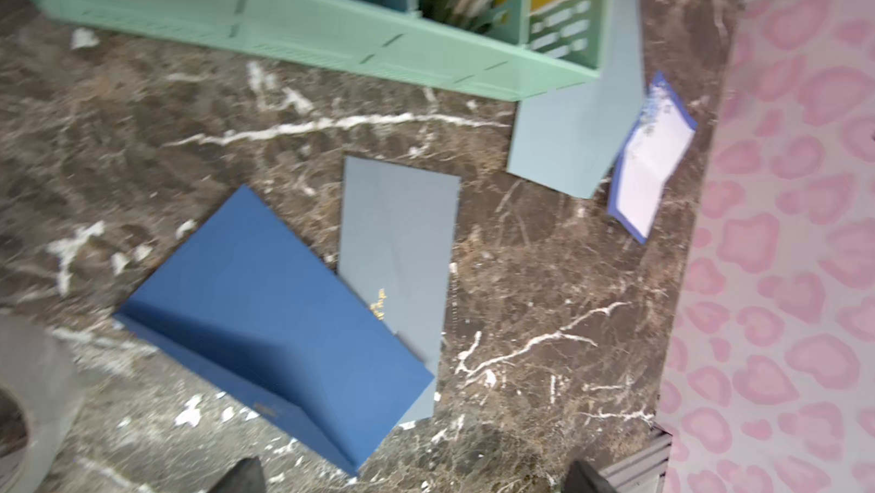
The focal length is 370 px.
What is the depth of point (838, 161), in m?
0.52
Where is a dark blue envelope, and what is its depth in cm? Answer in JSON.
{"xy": [246, 308], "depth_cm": 25.5}
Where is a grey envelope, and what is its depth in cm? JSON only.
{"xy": [398, 201], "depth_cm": 30.4}
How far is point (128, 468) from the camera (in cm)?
24.0
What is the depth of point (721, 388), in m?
0.63
